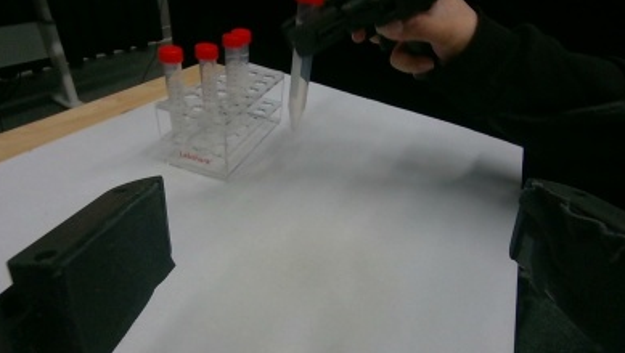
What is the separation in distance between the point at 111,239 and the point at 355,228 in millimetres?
288

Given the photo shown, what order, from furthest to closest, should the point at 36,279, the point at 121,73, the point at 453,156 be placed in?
the point at 121,73
the point at 453,156
the point at 36,279

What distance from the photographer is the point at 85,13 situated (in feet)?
6.499

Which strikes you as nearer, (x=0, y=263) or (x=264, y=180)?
(x=0, y=263)

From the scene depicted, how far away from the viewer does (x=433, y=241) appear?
0.338 m

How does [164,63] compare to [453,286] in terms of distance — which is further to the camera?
[164,63]

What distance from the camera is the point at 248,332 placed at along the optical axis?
24.5 cm

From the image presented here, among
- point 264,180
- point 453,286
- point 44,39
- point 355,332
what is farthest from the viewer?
point 44,39

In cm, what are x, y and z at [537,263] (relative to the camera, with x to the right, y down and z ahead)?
(5.2, 2.0, 8.2)

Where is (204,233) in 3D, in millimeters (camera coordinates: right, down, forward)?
(-98, 52, 315)

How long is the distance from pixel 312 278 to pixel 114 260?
0.769 ft

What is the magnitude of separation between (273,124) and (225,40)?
0.142 m

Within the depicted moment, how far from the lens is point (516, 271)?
314 millimetres

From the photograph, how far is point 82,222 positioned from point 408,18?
0.896 feet

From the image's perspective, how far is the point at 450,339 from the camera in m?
0.256

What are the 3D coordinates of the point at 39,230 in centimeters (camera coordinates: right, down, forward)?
(-23.7, 4.7, 29.6)

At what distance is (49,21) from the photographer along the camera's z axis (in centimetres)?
142.2

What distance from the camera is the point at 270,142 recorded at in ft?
1.490

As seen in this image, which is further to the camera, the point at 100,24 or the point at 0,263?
the point at 100,24

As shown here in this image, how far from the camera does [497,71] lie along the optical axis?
312 mm

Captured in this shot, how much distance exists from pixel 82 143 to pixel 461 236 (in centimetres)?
43.3

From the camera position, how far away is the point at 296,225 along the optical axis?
337 mm

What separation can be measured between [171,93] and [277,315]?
0.235 m
